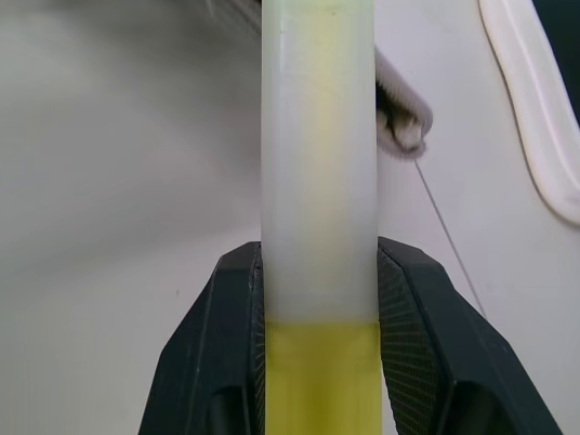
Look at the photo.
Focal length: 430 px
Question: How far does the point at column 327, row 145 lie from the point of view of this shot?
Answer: Somewhere near 3.5in.

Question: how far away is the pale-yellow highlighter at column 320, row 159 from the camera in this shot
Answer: It's roughly 3.5in from the lens.

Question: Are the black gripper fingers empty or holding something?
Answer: Holding something

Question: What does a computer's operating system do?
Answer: It manages the computer's hardware and lets other programs run.

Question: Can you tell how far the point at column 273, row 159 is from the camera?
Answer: The depth is 3.5in.

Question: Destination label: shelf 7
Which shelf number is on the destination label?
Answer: The destination label says shelf 7.

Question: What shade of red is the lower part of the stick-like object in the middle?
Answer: It's yellow, not red.

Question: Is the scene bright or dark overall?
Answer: Bright

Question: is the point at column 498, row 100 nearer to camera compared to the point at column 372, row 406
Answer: no

